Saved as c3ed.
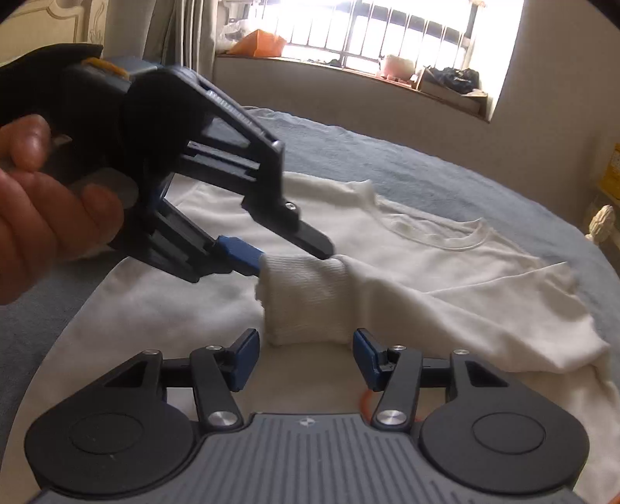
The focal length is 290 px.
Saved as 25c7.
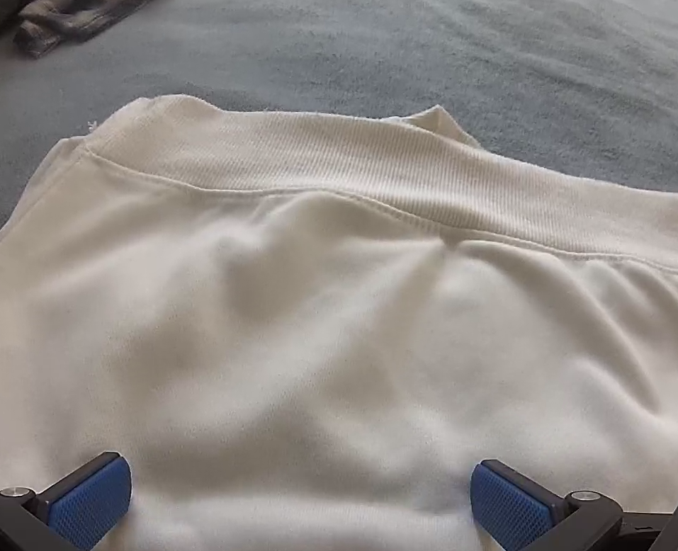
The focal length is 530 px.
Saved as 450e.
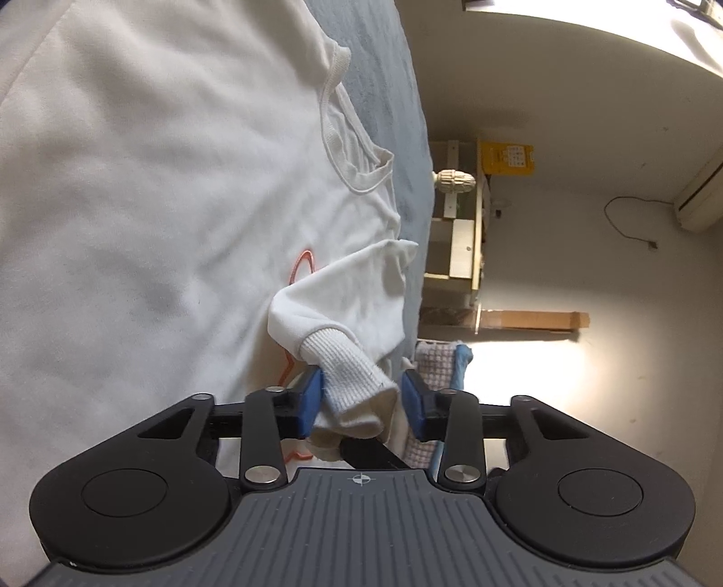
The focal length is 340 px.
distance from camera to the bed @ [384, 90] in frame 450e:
39.1 cm.
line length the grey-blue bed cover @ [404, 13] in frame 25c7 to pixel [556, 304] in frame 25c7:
29.3 cm.
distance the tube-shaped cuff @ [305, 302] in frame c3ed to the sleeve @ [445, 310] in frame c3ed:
9.9 cm.
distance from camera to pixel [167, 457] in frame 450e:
6.2 cm.
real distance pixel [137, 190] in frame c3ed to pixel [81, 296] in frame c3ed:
11.2 cm.
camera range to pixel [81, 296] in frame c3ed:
17.9 cm.
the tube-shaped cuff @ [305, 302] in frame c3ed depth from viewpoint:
17.8 cm.
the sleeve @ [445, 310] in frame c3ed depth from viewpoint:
19.0 cm.
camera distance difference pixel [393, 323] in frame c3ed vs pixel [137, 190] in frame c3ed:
3.6 cm.
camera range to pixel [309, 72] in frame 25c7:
30.4 cm.
